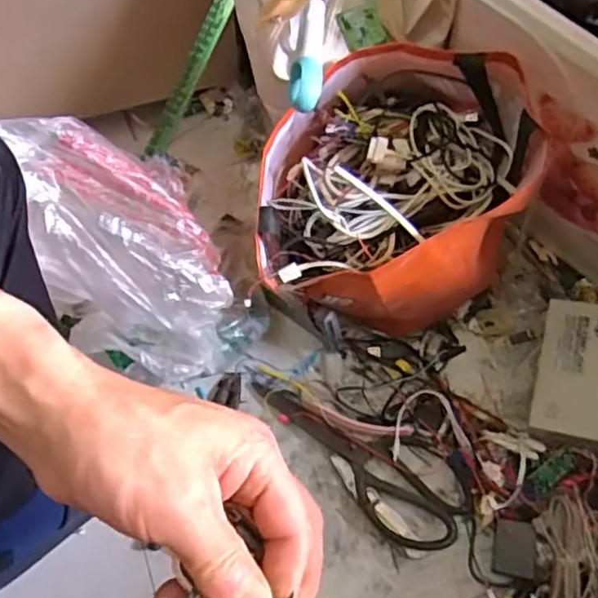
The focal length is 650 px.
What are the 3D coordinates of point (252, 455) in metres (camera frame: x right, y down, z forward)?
(-0.020, 0.066, 0.274)

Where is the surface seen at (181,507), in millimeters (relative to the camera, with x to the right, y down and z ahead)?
(-44, 79, 246)

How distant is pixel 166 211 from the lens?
580 mm

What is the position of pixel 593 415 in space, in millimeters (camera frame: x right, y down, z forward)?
(298, 118, 666)

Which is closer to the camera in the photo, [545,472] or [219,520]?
[219,520]

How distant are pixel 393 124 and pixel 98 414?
20.23 inches

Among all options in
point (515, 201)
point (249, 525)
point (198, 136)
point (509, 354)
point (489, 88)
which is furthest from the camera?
point (198, 136)

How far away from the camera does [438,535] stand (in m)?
0.681

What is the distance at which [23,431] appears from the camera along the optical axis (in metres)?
0.268

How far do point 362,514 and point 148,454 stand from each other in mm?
500

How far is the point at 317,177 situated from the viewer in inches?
25.55

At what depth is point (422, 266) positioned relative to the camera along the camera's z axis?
598mm

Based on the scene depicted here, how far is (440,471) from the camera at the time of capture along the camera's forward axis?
0.711 metres

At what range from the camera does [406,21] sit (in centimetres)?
64.2

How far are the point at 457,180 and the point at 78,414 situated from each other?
1.658ft

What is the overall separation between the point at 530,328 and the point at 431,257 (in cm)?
26.1

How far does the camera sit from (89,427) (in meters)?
0.253

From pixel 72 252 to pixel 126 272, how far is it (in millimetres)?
46

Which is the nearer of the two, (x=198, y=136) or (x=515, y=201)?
(x=515, y=201)

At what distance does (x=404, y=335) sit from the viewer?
77.3 centimetres

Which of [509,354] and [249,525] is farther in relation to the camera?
[509,354]

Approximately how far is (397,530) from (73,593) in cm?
33.9

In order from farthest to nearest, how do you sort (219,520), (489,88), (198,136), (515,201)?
1. (198,136)
2. (489,88)
3. (515,201)
4. (219,520)
